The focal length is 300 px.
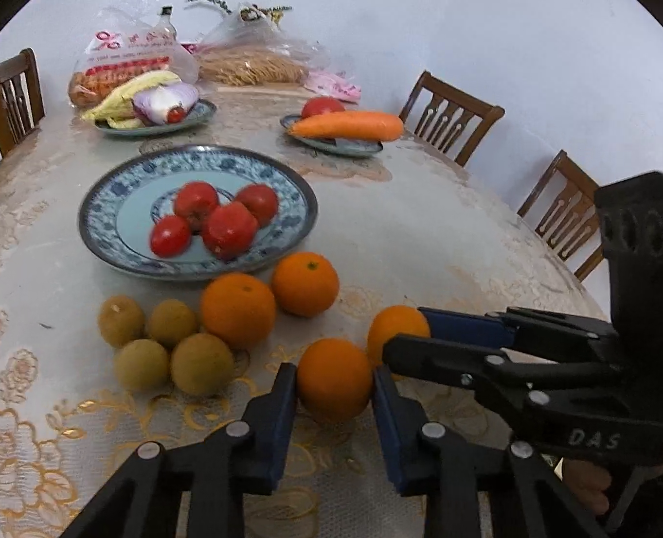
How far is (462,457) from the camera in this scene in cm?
6.1

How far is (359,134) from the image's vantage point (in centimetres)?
36.2

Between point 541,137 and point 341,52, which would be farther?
point 341,52

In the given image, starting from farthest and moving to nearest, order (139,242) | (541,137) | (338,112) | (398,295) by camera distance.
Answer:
1. (541,137)
2. (338,112)
3. (398,295)
4. (139,242)

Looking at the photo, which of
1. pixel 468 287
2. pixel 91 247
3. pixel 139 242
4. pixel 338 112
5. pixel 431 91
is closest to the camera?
pixel 91 247

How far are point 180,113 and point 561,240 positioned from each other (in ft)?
3.73

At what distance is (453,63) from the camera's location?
116.0cm

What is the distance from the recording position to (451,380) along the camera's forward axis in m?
0.10

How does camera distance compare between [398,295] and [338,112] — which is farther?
[338,112]

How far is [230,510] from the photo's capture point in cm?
4.5

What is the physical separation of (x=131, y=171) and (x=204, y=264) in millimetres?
132

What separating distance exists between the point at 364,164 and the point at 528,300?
252 millimetres

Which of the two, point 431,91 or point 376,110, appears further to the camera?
point 376,110

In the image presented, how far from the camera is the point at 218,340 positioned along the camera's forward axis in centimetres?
11.5

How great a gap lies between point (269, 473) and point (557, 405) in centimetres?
8.7

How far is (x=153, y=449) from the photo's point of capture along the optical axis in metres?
0.06

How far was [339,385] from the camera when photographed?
0.10 metres

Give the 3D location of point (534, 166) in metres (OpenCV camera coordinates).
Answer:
(0.823, -0.440, 0.958)

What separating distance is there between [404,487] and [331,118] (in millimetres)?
362

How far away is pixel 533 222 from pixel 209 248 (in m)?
1.18

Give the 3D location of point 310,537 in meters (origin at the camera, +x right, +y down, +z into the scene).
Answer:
(-0.008, 0.105, 0.081)

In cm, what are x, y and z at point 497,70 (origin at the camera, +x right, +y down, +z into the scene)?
(74.9, -93.2, 97.6)

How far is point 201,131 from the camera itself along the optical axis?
0.33 meters
